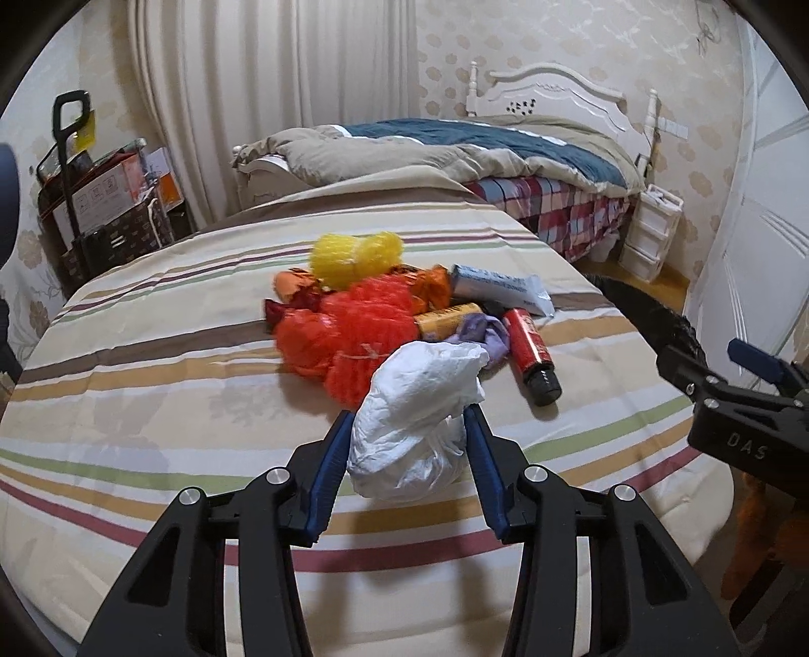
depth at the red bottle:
185 mm.
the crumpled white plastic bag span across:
36 mm.
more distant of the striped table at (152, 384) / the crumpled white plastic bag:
The striped table.
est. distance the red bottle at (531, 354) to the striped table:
285 mm.
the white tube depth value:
227 mm.
